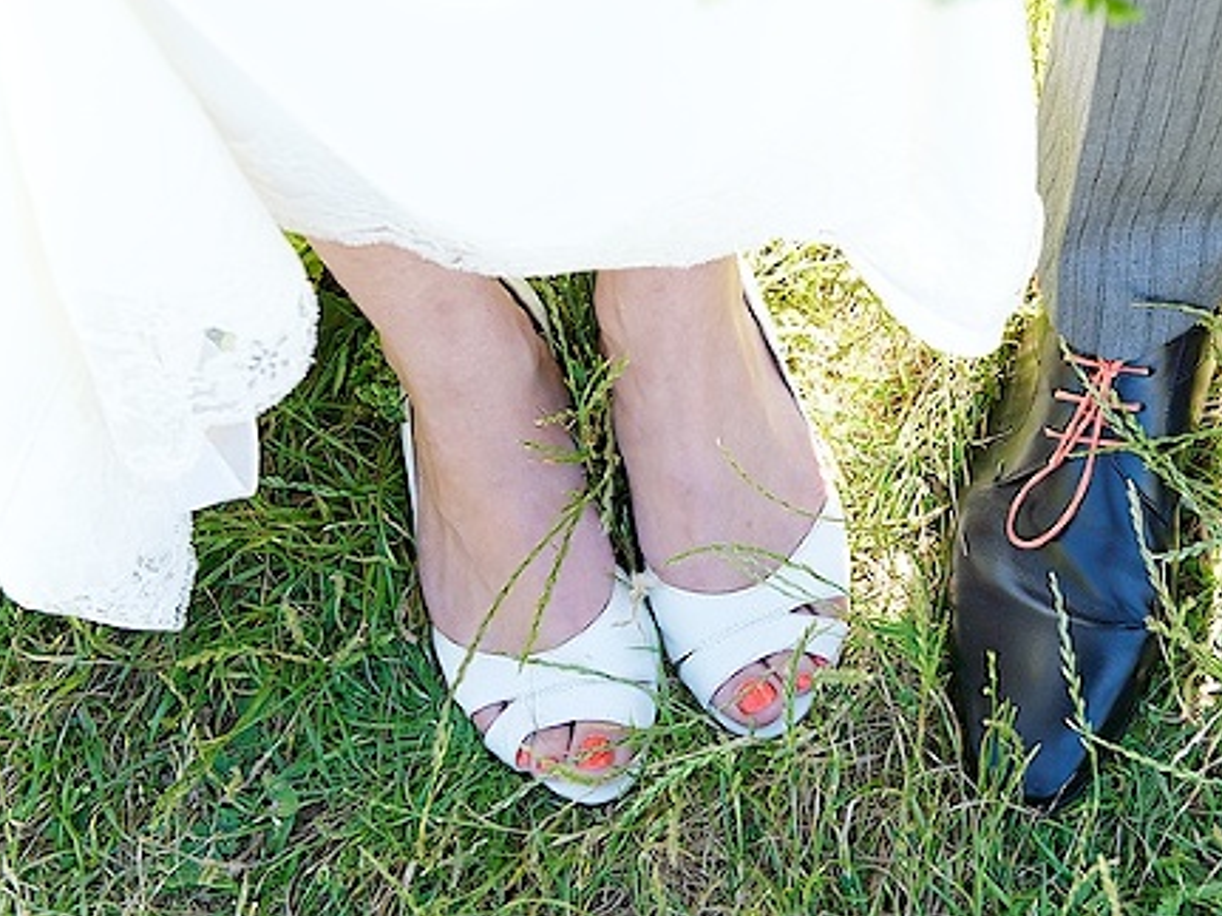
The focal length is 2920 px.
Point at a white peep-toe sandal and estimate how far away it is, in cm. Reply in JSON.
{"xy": [559, 670], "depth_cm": 116.6}
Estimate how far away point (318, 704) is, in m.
1.19
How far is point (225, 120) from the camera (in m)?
0.95
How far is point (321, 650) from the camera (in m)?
1.20
